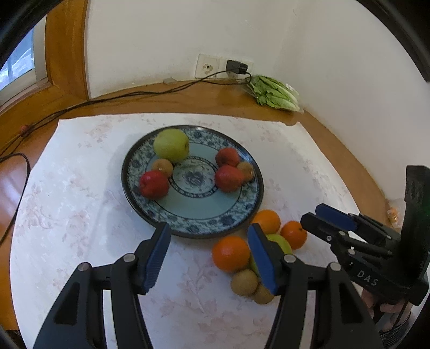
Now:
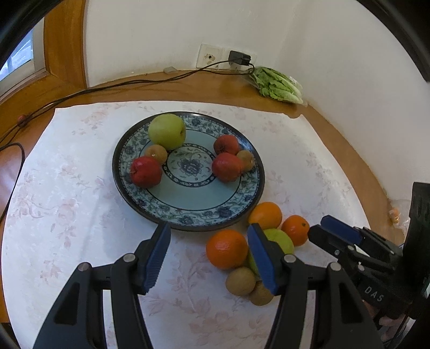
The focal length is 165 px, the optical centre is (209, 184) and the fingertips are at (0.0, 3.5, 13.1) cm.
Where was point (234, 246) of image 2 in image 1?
[237, 251]
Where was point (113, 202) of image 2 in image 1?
[124, 214]
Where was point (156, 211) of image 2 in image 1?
[165, 221]
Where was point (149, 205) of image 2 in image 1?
[158, 215]
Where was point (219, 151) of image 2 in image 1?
[221, 163]
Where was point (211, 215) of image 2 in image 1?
[216, 223]
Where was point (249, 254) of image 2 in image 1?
[250, 257]
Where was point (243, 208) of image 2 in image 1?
[244, 216]
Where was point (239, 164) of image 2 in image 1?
[240, 175]
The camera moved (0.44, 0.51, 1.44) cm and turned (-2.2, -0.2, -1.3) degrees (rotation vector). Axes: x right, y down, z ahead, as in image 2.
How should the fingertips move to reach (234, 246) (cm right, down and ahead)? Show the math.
In image 1: (237, 251)
Lens distortion: small
Without the rotation = (237, 251) rotated by (2.2, 0.2, 1.3) degrees = (236, 244)
Disparity in x = 236 - 234 = 2 px, too small to triangulate
Estimated depth: about 12.1 cm
Right of the camera: about 2.0 cm
Down from the camera: about 4.8 cm
Offset = (right, down, depth) - fingertips = (2.0, 4.8, 12.1) - (0.0, 3.5, 13.1) = (2.0, 1.3, -1.0) cm
If I closed now, would that point be between the fingertips? maybe
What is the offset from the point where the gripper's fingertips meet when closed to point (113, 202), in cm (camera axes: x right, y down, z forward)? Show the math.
In image 1: (124, 214)
Lens distortion: too large to triangulate
Estimated depth: about 14.4 cm
Right of the camera: about -9.5 cm
Down from the camera: about 1.8 cm
Offset = (right, down, depth) - fingertips = (-9.5, 1.8, 14.4) - (0.0, 3.5, 13.1) = (-9.5, -1.7, 1.3) cm
If I closed now, would that point be between the fingertips? no
